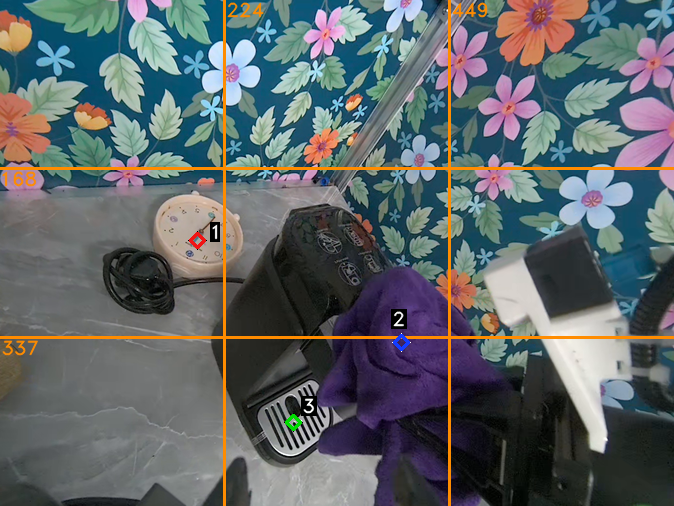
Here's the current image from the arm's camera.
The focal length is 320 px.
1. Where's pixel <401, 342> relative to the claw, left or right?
right
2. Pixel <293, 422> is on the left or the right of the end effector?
left
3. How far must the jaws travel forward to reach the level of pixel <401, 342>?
~4.0 inches
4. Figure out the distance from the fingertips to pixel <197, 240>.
~17.3 inches
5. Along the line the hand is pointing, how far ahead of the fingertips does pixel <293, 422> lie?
~9.3 inches
